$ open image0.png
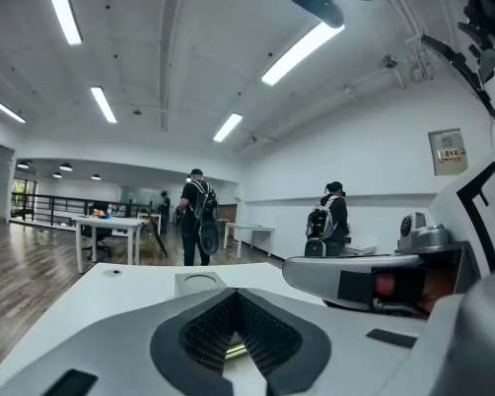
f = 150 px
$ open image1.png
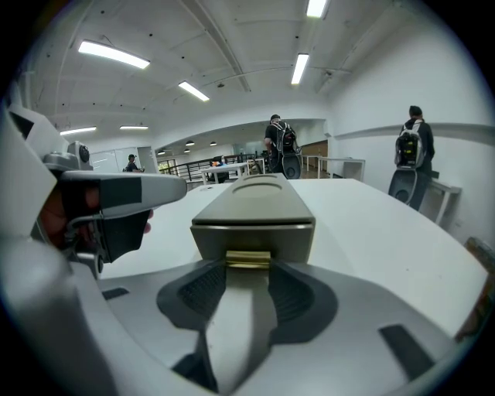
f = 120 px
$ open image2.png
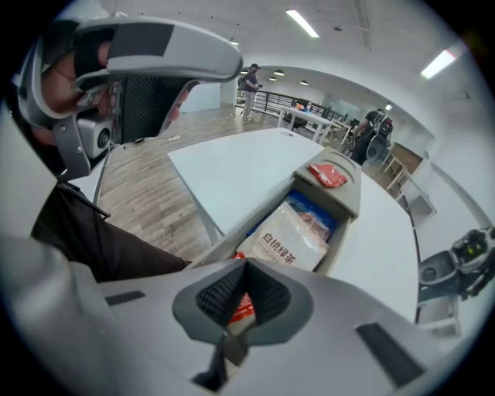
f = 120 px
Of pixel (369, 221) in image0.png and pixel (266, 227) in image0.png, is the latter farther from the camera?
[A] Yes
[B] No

A

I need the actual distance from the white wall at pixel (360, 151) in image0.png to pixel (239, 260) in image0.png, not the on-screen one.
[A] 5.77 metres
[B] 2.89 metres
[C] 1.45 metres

B

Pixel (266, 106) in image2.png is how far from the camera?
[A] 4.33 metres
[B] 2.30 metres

A

